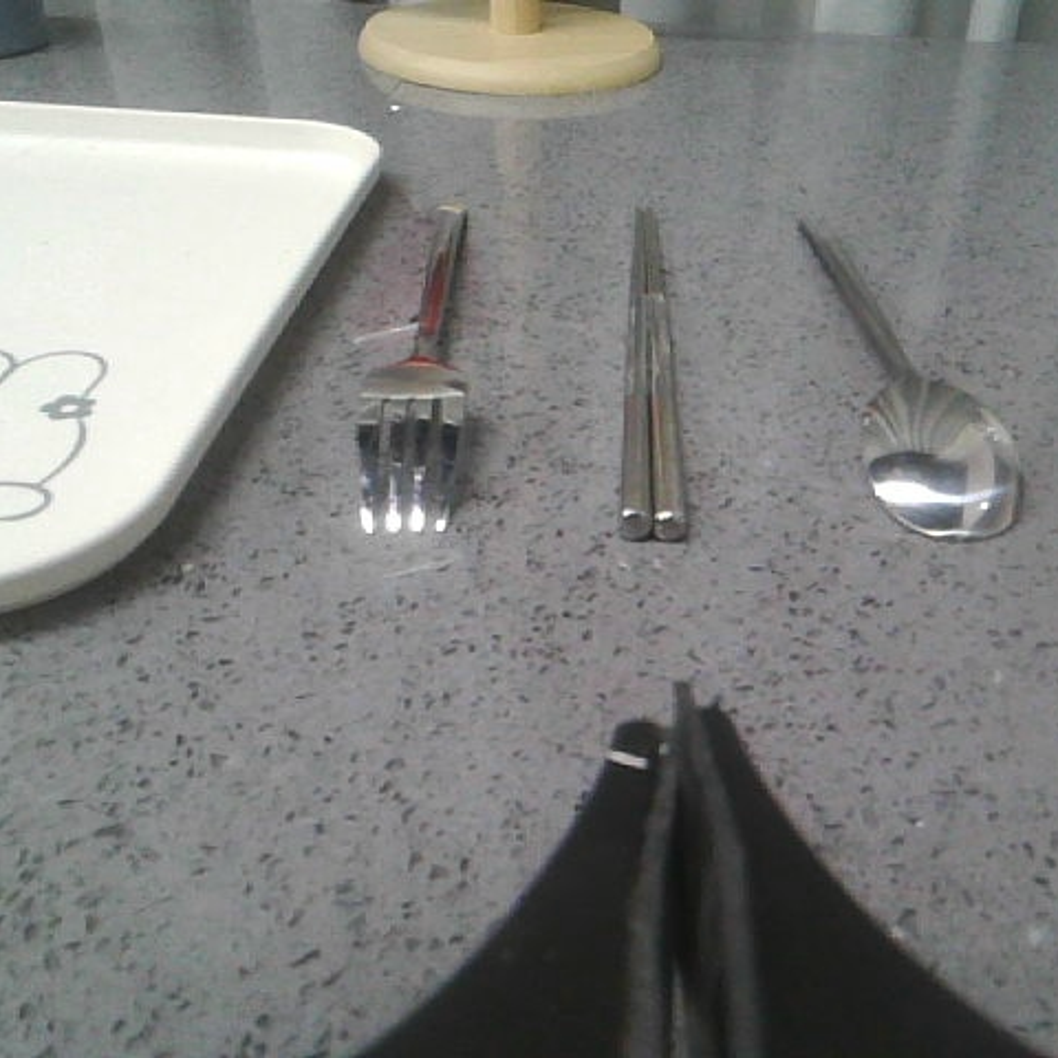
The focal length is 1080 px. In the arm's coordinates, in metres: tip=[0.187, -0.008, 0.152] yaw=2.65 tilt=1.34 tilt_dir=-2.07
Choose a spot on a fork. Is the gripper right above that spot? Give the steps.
Fork: at (417, 386)
Spot straight below the gripper: (684, 1039)
Error right in the image ≈ -0.060 m
Error up in the image ≈ 0.148 m
Image right, in the arm's axes = (cos(yaw), sin(yaw)) = (cos(2.65), sin(2.65)) = (-0.882, 0.472)
Image up, in the arm's axes = (-sin(yaw), cos(yaw)) = (-0.472, -0.882)
Move = error right × image right + error up × image up = -0.060 × (-0.882, 0.472) + 0.148 × (-0.472, -0.882) = (-0.017, -0.159) m
Target = tip + move = (0.187, -0.008) + (-0.017, -0.159) = (0.170, -0.167) m
Length of the move = √((-0.017)² + (-0.159)²) = 0.160 m
Lined up (within 0.02 m)? 0.160 ≥ 0.02, so no
